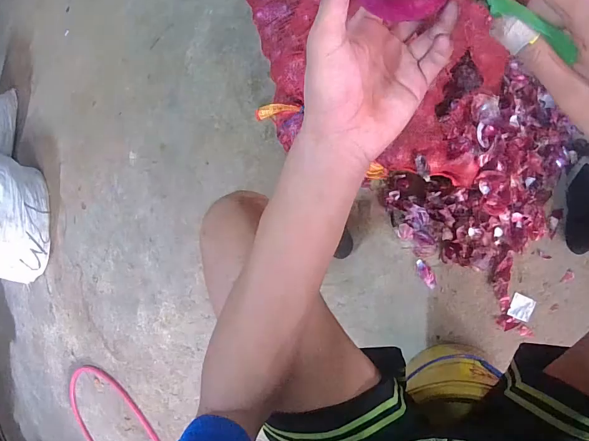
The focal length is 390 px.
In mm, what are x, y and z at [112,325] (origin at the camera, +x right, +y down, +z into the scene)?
(-604, 326, 1122)

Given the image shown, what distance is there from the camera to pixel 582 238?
618mm

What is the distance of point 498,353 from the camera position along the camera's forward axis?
0.707 metres

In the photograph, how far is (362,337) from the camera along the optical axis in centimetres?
83.5

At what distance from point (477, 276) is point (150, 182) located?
88.2 centimetres

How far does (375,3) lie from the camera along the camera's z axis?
22.3 cm

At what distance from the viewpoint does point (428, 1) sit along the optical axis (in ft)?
0.696

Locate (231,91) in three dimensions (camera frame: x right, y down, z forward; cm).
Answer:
(-17.7, -33.8, 97.5)

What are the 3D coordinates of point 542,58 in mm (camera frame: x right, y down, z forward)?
(141, -99, 178)

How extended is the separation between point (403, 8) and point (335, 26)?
48 millimetres

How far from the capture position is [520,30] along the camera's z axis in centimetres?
18.1

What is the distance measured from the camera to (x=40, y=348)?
1.300m

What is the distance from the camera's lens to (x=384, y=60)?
0.272m

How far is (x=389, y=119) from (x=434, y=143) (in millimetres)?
447

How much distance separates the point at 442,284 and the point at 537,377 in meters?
0.402

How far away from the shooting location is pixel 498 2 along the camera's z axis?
0.187 meters
